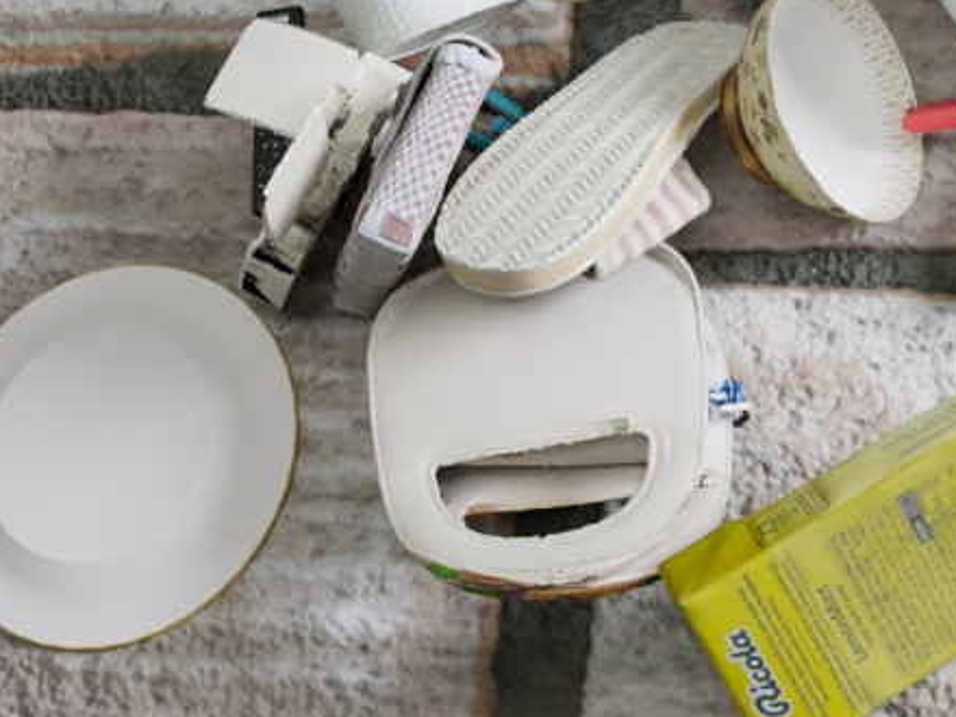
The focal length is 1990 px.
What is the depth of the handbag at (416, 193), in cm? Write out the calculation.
Edges: (469, 35), (346, 315)
Real size across the line of sight ≈ 16.7 cm
Size in the image = √((469 − 346)² + (315 − 35)²) = 306 px
Distance = focal length × real size ÷ size in the image = 1990 × 16.7 ÷ 306 = 108.6 cm
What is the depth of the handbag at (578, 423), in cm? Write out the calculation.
Edges: (366, 403), (746, 403)
Real size across the line of sight ≈ 19.7 cm
Size in the image = 746 − 366 = 380 px
Distance = focal length × real size ÷ size in the image = 1990 × 19.7 ÷ 380 = 103.2 cm
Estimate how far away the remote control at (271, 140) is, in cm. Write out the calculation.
Edges: (267, 9), (259, 216)
Real size across the line of sight ≈ 12.7 cm
Size in the image = √((267 − 259)² + (216 − 9)²) = 207 px
Distance = focal length × real size ÷ size in the image = 1990 × 12.7 ÷ 207 = 122.1 cm
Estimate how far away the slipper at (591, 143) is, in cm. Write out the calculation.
Edges: (670, 23), (493, 296)
Real size across the line of sight ≈ 17.7 cm
Size in the image = √((670 − 493)² + (296 − 23)²) = 325 px
Distance = focal length × real size ÷ size in the image = 1990 × 17.7 ÷ 325 = 108.4 cm
